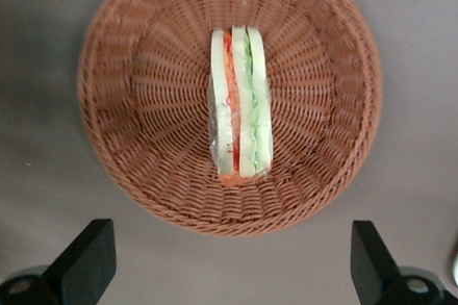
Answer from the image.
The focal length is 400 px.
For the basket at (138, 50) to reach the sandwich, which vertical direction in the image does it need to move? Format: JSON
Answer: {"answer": "down"}
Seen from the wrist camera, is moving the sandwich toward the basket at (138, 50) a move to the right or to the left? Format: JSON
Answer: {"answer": "left"}
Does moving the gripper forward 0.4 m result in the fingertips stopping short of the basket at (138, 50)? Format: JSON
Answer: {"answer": false}
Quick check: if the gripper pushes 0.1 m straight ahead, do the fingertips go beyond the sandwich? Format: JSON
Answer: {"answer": false}
